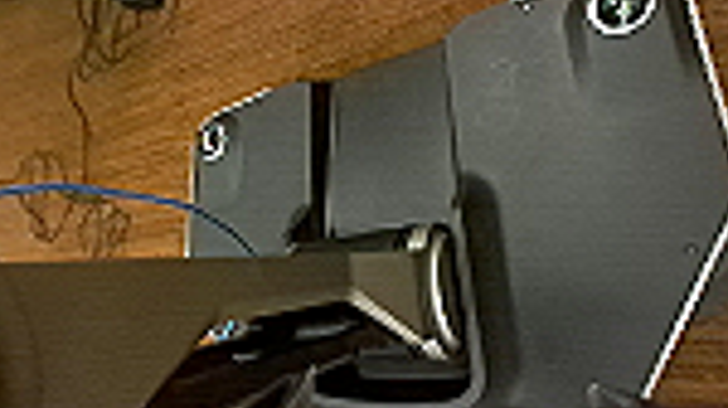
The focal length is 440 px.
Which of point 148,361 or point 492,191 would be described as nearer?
point 148,361

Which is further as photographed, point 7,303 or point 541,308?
point 541,308

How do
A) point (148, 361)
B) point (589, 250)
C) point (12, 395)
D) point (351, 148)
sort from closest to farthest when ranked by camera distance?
point (12, 395), point (148, 361), point (589, 250), point (351, 148)

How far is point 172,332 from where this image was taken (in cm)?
18.1

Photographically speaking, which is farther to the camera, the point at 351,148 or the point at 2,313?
the point at 351,148

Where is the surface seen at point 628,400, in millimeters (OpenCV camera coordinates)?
(62, 47, 101)

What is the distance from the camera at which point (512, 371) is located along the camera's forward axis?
0.38 m

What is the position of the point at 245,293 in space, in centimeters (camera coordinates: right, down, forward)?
(-5.8, 4.4, 21.7)

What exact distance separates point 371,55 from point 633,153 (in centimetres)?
45.2

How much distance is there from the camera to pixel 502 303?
1.291ft

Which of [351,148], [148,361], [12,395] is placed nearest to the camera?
[12,395]

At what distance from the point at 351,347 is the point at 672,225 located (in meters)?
0.28

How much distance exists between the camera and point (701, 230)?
335 mm

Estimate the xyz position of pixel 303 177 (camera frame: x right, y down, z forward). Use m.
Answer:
(-0.076, -0.034, 0.557)

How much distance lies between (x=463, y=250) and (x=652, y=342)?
0.16 m

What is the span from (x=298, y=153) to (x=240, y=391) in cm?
37.9

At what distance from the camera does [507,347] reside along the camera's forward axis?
0.39m

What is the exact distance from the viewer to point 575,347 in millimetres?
363

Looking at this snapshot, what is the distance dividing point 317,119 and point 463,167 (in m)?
0.23

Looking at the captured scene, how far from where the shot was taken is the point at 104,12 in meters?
1.13

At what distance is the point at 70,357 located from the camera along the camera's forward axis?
148mm

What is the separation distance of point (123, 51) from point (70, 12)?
225 millimetres

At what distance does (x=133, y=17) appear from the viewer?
1.10m
